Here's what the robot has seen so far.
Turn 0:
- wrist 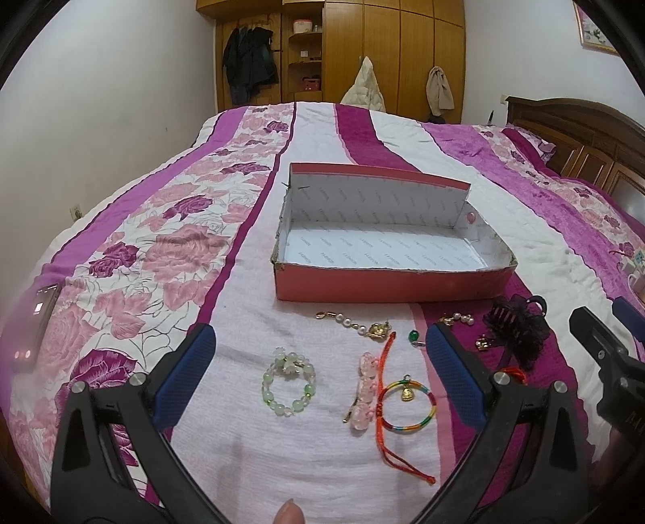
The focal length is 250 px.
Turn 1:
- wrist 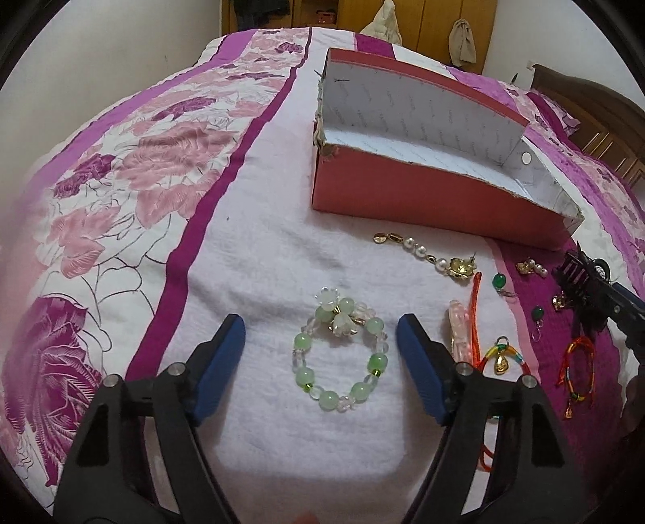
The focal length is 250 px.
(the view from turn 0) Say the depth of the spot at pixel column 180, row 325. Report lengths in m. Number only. 0.201
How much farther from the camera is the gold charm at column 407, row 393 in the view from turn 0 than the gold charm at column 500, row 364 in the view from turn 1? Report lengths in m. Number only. 0.063
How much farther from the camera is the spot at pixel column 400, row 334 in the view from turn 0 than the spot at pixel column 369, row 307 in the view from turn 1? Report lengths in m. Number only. 0.092
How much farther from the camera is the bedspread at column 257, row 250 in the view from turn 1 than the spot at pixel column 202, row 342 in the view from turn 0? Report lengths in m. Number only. 0.037
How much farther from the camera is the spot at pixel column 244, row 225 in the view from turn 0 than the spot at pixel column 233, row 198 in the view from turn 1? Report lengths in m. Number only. 0.182
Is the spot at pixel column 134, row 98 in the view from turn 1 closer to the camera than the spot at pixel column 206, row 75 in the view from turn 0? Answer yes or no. yes
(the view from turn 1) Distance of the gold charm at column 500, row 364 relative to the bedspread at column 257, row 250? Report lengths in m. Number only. 0.147
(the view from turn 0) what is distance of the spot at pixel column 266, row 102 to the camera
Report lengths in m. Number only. 2.583
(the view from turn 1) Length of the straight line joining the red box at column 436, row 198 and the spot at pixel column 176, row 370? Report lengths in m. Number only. 0.153
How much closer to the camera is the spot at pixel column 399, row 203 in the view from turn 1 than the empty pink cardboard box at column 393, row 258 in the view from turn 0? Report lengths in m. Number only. 0.154
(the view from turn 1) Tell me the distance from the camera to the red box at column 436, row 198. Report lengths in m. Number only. 0.132
